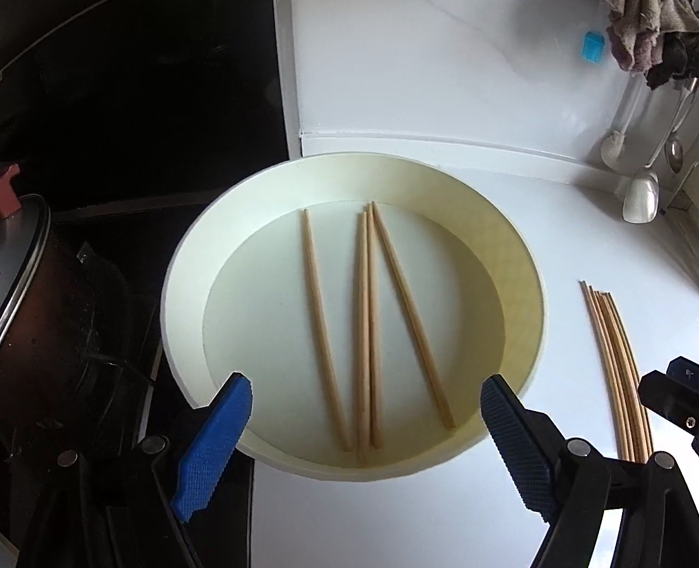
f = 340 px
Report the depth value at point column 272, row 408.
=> That's 227 mm.
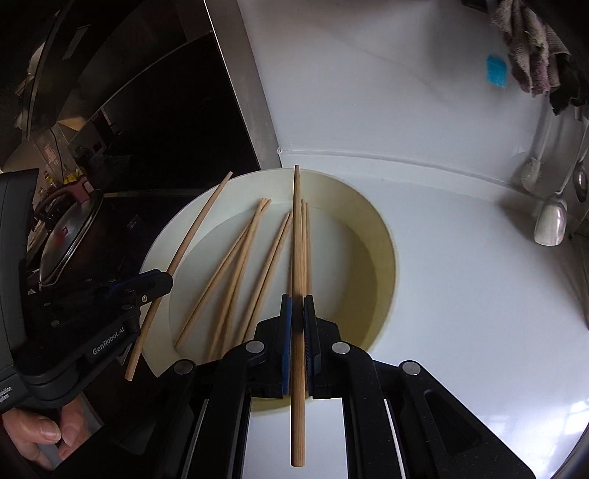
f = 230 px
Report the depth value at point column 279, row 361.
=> That's 76 mm.
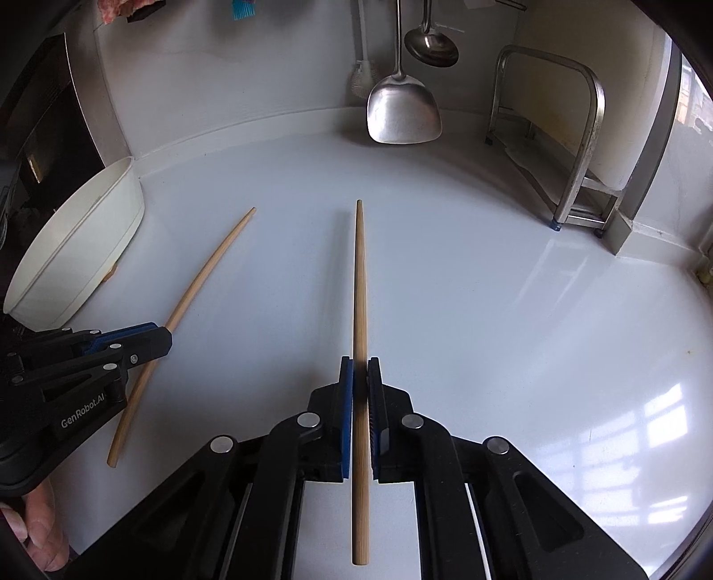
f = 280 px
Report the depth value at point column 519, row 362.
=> That's 145 mm.
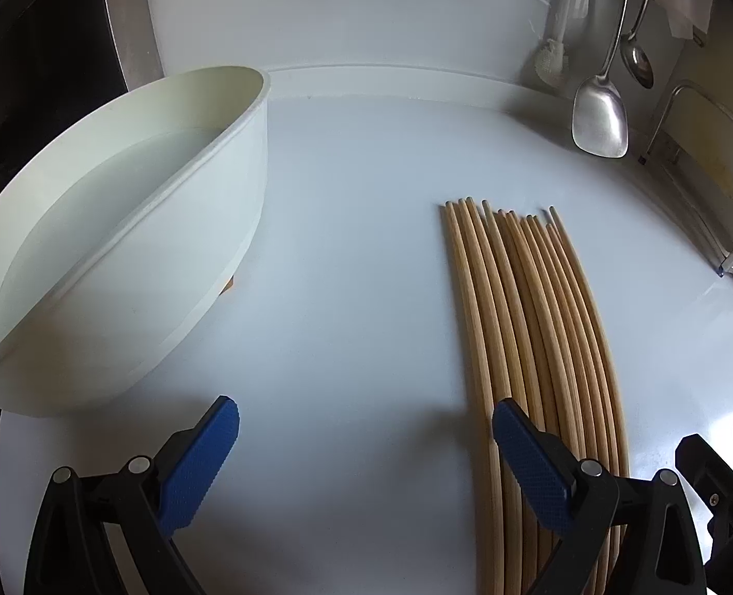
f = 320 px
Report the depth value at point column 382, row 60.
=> That's 292 mm.
